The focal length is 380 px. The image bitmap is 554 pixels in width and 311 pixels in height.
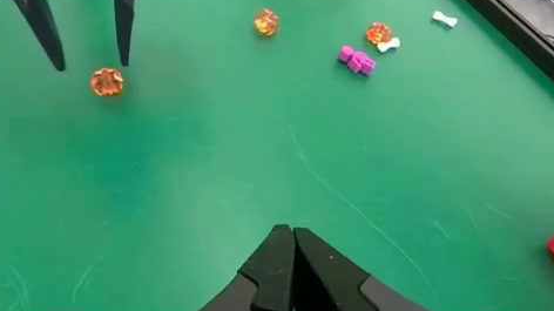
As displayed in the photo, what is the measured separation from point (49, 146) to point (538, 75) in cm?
45.9

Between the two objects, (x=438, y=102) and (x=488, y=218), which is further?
(x=438, y=102)

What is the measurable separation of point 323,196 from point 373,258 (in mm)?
54

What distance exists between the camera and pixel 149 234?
8.98 inches

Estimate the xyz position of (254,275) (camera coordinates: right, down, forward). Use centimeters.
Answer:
(-0.4, 2.3, 7.3)

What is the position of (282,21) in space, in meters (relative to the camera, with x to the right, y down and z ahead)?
(0.005, -0.131, 0.382)

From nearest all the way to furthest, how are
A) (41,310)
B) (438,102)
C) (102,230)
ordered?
(41,310) < (102,230) < (438,102)

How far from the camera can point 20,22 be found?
0.315m

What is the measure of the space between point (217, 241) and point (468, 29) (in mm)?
373

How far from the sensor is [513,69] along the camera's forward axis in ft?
1.334

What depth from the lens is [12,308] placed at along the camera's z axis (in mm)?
189

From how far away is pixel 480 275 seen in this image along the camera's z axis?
25.5cm

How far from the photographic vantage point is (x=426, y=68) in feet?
1.246

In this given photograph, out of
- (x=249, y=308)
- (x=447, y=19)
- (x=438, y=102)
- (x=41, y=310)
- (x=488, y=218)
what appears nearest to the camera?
(x=249, y=308)

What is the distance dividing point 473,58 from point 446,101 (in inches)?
3.35

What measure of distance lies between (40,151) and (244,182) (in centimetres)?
13.9

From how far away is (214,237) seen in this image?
0.235m

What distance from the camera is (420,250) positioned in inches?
10.16

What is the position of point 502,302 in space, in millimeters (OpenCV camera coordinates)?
(146, 95, 247)

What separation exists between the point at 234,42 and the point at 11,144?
0.198 m

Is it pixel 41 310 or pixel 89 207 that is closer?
pixel 41 310

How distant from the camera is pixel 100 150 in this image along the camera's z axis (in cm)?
25.6

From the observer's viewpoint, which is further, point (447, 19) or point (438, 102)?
point (447, 19)
